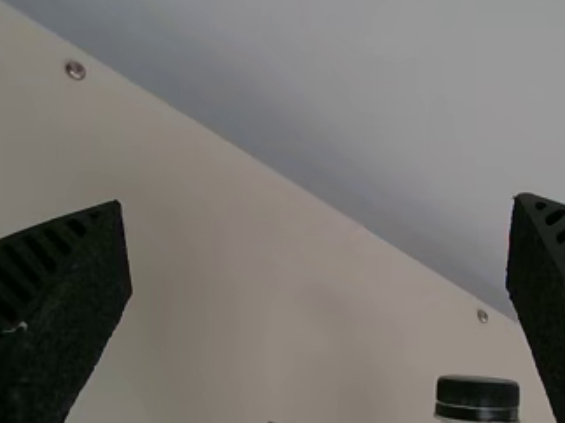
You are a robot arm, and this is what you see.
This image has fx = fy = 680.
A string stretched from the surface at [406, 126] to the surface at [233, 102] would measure 0.141 metres.
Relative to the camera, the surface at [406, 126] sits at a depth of 0.556 metres.
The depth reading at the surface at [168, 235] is 0.458 metres.
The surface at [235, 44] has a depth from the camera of 0.508 metres.
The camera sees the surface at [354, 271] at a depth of 0.565 metres.
